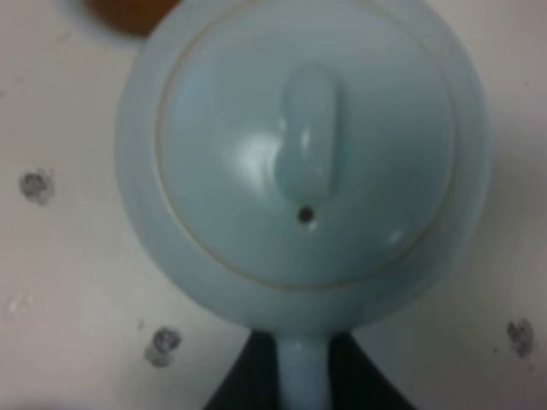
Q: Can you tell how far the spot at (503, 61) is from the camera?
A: 18.2 centimeters
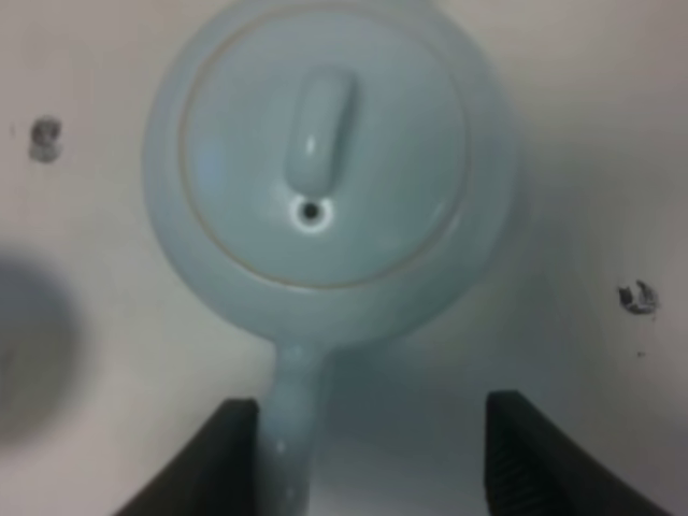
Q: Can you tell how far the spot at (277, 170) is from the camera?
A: 17.0 centimeters
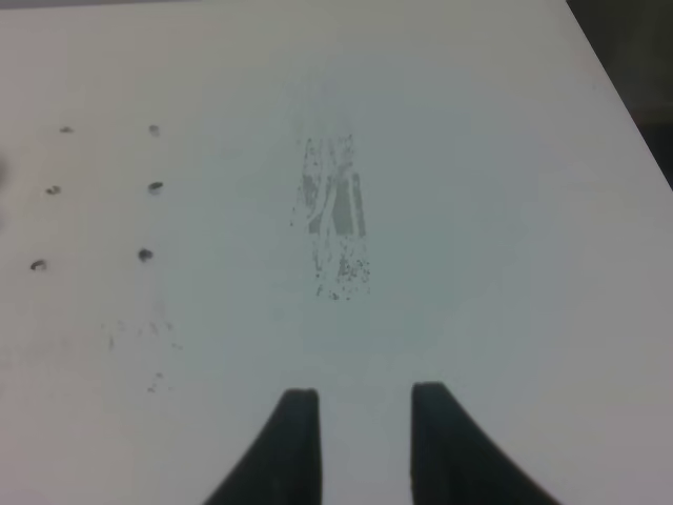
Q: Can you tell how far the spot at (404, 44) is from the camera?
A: 61.6 centimeters
